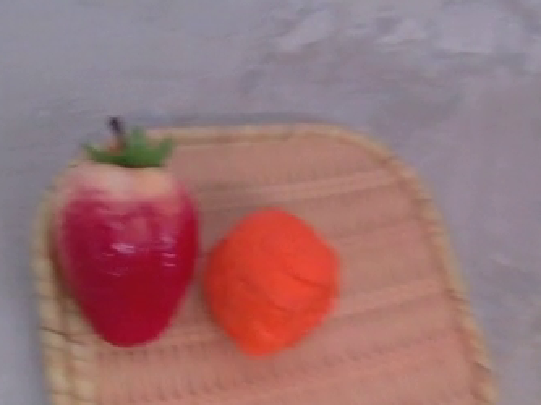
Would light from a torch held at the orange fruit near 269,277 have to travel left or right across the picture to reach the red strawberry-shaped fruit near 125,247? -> Left.
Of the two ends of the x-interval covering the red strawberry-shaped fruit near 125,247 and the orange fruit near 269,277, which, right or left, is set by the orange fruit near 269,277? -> Right.
